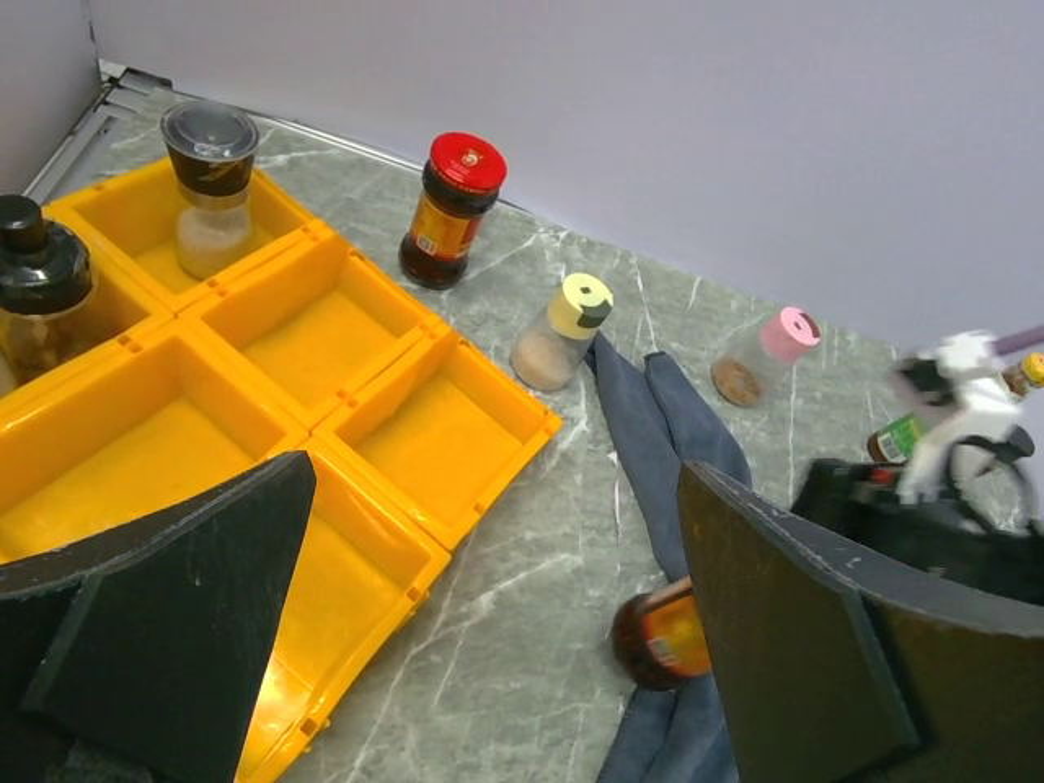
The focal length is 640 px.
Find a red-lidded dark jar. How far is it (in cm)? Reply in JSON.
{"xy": [465, 170], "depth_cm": 51.5}
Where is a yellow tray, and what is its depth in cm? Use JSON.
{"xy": [310, 325], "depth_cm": 54.1}
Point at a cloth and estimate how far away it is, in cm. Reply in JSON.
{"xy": [672, 734], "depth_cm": 45.3}
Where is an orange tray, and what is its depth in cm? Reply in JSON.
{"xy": [124, 216], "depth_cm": 47.4}
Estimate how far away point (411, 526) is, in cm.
40.2
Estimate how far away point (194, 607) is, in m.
0.10
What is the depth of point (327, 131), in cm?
68.5
